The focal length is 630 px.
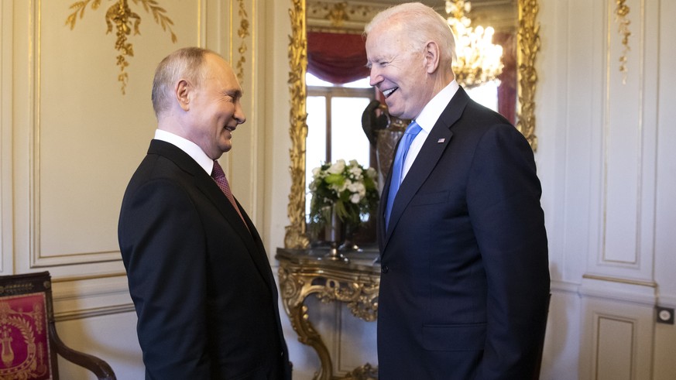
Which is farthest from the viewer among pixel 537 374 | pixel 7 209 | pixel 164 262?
pixel 7 209

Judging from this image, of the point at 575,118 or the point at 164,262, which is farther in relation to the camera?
the point at 575,118

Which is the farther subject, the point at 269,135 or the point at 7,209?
the point at 269,135

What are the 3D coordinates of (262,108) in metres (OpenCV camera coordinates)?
(-0.47, -0.51, 3.98)

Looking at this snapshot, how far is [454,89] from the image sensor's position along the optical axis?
1787 millimetres

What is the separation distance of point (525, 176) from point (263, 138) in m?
2.63

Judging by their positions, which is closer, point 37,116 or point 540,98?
point 37,116

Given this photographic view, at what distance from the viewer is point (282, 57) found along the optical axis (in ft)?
13.2

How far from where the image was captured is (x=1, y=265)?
2.78m

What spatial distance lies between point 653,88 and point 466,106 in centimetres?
202

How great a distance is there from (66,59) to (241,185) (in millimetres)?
1252

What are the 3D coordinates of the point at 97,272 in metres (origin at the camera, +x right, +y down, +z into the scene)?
(-1.20, 0.41, 3.17)

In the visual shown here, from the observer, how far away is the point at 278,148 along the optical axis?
404 cm

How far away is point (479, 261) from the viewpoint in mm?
1623

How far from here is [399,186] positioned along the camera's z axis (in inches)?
72.3

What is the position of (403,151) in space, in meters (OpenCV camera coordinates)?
(0.19, -0.11, 1.88)

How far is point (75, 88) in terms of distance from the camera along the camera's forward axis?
120 inches

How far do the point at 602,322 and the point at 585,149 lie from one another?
37.8 inches

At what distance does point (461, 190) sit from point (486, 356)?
0.41 metres

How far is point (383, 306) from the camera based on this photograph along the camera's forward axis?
1.84 m

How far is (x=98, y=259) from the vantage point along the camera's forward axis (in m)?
3.16

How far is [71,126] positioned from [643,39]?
2.92 metres

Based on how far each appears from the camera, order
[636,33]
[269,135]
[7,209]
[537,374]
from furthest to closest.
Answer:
[269,135]
[636,33]
[7,209]
[537,374]
